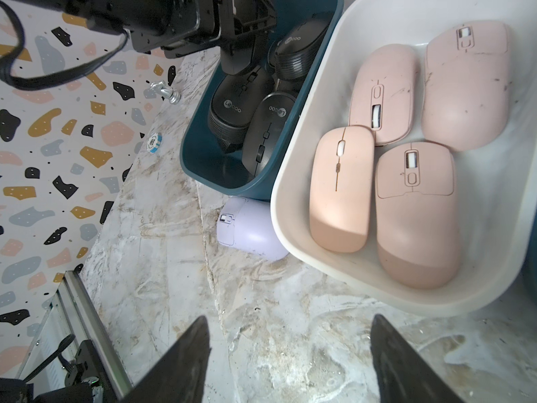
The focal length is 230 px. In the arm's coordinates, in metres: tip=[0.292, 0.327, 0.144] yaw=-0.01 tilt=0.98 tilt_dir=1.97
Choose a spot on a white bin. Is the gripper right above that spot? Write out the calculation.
White bin: pixel (502, 171)
Where the gripper would land: (365, 317)
Error right in the image ≈ 0.114 m
Error up in the image ≈ 0.096 m
Image right, in the arm's axes = (cos(yaw), sin(yaw)) = (cos(-0.01), sin(-0.01)) = (1.000, -0.010)
Image up, in the arm's axes = (-sin(yaw), cos(yaw)) = (0.010, 1.000)
Move = error right × image right + error up × image up = 0.114 × (1.000, -0.010) + 0.096 × (0.010, 1.000) = (0.115, 0.095) m
New position = tip + move = (0.292, 0.327) + (0.115, 0.095) = (0.407, 0.422) m
Length of the move = √(0.115² + 0.095²) = 0.149 m
Lined up (within 0.02 m)? 0.149 ≥ 0.02, so no
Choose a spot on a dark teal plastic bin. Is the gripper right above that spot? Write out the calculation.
Dark teal plastic bin: pixel (217, 169)
Where the gripper would land: (365, 317)
Error right in the image ≈ -0.185 m
Error up in the image ≈ 0.174 m
Image right, in the arm's axes = (cos(yaw), sin(yaw)) = (cos(-0.01), sin(-0.01)) = (1.000, -0.010)
Image up, in the arm's axes = (-sin(yaw), cos(yaw)) = (0.010, 1.000)
Move = error right × image right + error up × image up = -0.185 × (1.000, -0.010) + 0.174 × (0.010, 1.000) = (-0.183, 0.176) m
New position = tip + move = (0.292, 0.327) + (-0.183, 0.176) = (0.109, 0.503) m
Length of the move = √((-0.183)² + 0.176²) = 0.254 m
Lined up (within 0.02 m)? 0.254 ≥ 0.02, so no
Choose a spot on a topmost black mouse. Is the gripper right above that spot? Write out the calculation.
Topmost black mouse: pixel (296, 51)
Where the gripper would land: (365, 317)
Error right in the image ≈ -0.025 m
Error up in the image ≈ 0.237 m
Image right, in the arm's axes = (cos(yaw), sin(yaw)) = (cos(-0.01), sin(-0.01)) = (1.000, -0.010)
Image up, in the arm's axes = (-sin(yaw), cos(yaw)) = (0.010, 1.000)
Move = error right × image right + error up × image up = -0.025 × (1.000, -0.010) + 0.237 × (0.010, 1.000) = (-0.023, 0.237) m
New position = tip + move = (0.292, 0.327) + (-0.023, 0.237) = (0.269, 0.564) m
Length of the move = √((-0.023)² + 0.237²) = 0.238 m
Lined up (within 0.02 m)? 0.238 ≥ 0.02, so no
